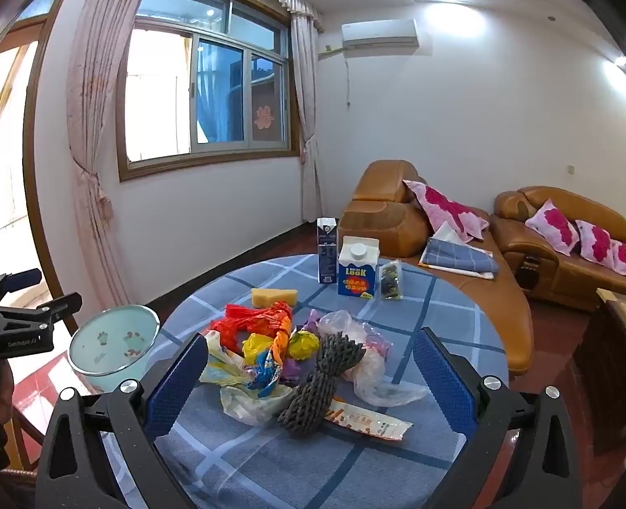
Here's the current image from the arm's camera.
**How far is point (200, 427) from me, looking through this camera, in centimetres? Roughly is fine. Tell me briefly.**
21 cm from the camera.

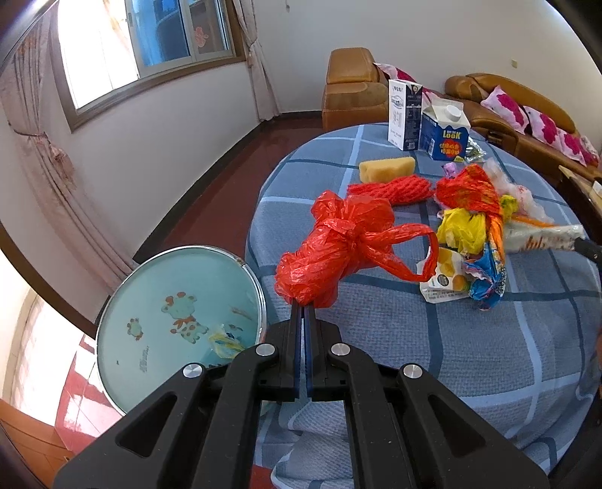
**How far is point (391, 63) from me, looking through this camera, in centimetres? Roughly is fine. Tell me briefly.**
170 cm from the camera.

